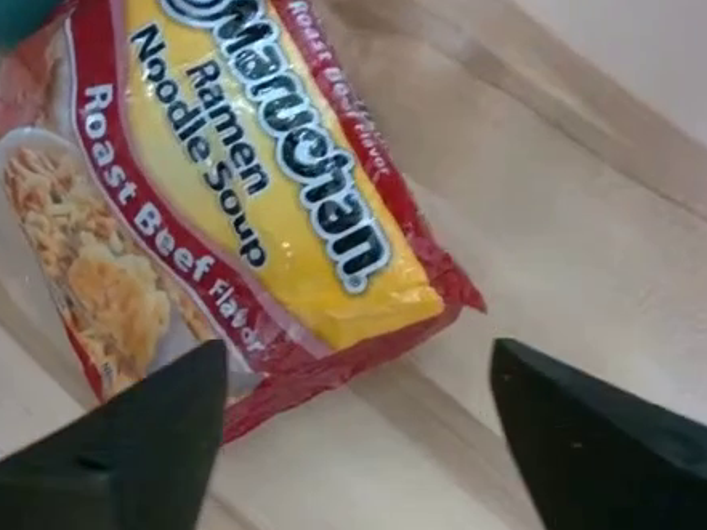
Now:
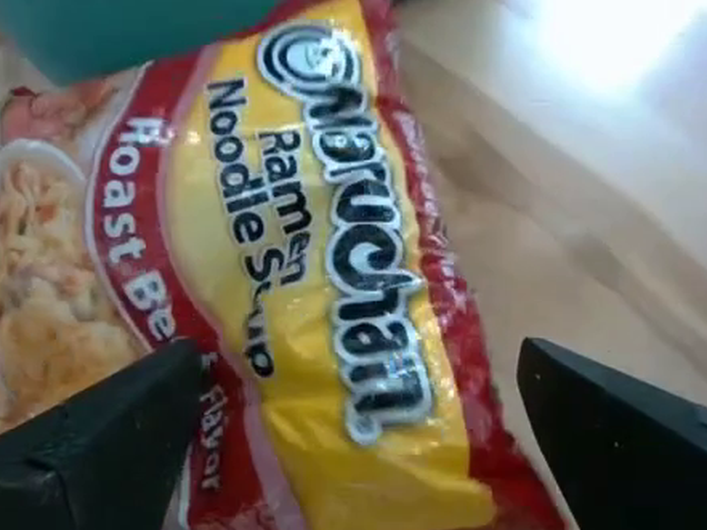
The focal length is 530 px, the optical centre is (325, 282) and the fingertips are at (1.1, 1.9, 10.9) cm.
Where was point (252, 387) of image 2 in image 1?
[250, 275]
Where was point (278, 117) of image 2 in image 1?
[195, 51]
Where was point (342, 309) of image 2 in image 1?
[307, 196]
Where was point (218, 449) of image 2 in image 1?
[246, 324]
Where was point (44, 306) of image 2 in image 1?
[92, 250]
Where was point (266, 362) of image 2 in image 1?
[259, 254]
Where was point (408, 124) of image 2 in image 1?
[301, 12]
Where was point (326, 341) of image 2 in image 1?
[306, 226]
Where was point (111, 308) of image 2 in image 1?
[132, 239]
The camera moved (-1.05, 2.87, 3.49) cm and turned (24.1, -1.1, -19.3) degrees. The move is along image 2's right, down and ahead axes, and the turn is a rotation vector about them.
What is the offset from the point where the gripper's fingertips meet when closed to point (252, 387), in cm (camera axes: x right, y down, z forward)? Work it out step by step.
In image 1: (250, 275)
Lens distortion: small
Without the rotation = (250, 275) rotated by (-24.1, 1.1, 19.3) degrees = (222, 480)
Disparity in y = 480 − 387 = 93 px
Pixels from centre = 480 − 282 = 198 px
Depth = (focal length × move down − pixels from centre × move ahead) / disparity = (530 × 2.87 − 198 × 3.49) / 93 = (1521.1 − 691.02) / 93 = 830.08 / 93 = 8.9 cm
Right of the camera = (x − centre x) × depth / focal length = (252 − 325) × 8.9 / 530 = -1.2 cm
Down from the camera = (y − centre y) × depth / focal length = (387 − 282) × 8.9 / 530 = 1.8 cm
Offset = (right, down, depth) − fingertips = (-1.2, 1.8, 8.9) − (1.1, 1.9, 10.9) = (-2.3, -0.1, -2.0) cm
If I closed now, would that point be between the fingertips? maybe
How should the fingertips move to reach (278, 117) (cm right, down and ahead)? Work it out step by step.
In image 1: (195, 51)
Lens distortion: small
Without the rotation = (195, 51) rotated by (-24.1, 1.1, 19.3) degrees = (258, 259)
Disparity in y = 259 − 117 = 142 px
Pixels from centre = 259 − 282 = -23 px
Depth = (focal length × move down − pixels from centre × move ahead) / disparity = (530 × 2.87 − (-23) × 3.49) / 142 = (1521.1 − (-80.27)) / 142 = 1601.37 / 142 = 11.3 cm
Right of the camera = (x − centre x) × depth / focal length = (278 − 325) × 11.3 / 530 = -1.0 cm
Down from the camera = (y − centre y) × depth / focal length = (117 − 282) × 11.3 / 530 = -3.5 cm
Offset = (right, down, depth) − fingertips = (-1.0, -3.5, 11.3) − (1.1, 1.9, 10.9) = (-2.1, -5.4, 0.4) cm
If I closed now, would that point be between the fingertips? no
